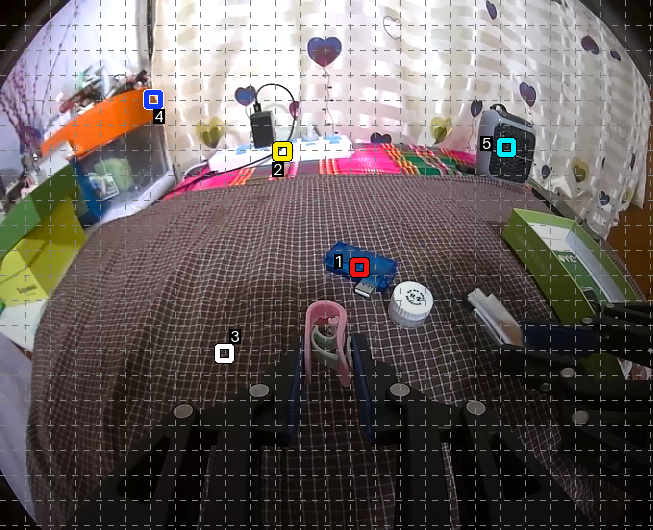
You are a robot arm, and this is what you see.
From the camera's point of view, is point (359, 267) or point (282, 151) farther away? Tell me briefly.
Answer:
Point (282, 151) sits farther back.
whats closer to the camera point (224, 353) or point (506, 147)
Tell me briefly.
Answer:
Point (224, 353) is nearer.
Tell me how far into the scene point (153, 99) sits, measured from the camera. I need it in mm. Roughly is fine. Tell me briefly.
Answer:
I'd estimate 289 mm.
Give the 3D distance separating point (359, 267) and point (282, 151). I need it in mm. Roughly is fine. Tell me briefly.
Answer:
Just about 306 mm.
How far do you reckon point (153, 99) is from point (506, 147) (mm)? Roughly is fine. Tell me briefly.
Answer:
They're about 618 mm apart.
